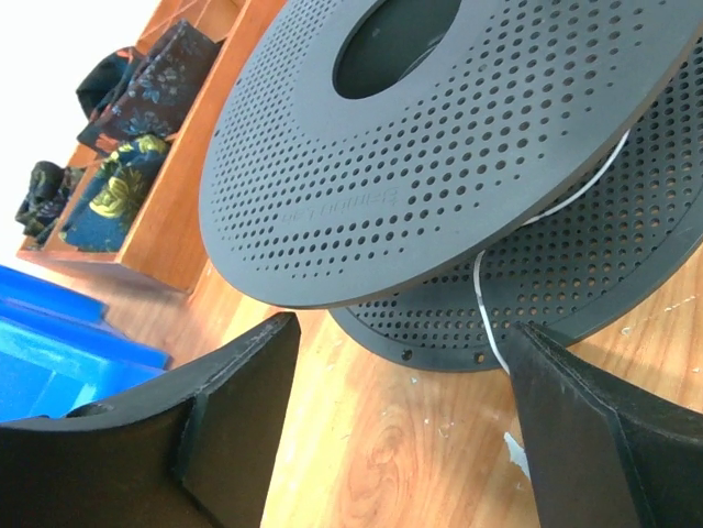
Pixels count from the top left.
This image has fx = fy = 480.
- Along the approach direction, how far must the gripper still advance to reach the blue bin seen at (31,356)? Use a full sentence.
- Counting only the direction the gripper points, the blue bin is ahead of the jaw tips by 13 millimetres.
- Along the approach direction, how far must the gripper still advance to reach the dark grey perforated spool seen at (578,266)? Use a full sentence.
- Counting only the direction the gripper points, the dark grey perforated spool seen at (578,266) is ahead of the jaw tips by 17 millimetres.
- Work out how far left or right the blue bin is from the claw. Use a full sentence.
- The off-center distance of the blue bin from the gripper centerline is 157 millimetres left.
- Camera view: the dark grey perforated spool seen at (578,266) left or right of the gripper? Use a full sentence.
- From the hand's current position, the dark grey perforated spool seen at (578,266) is to the right.
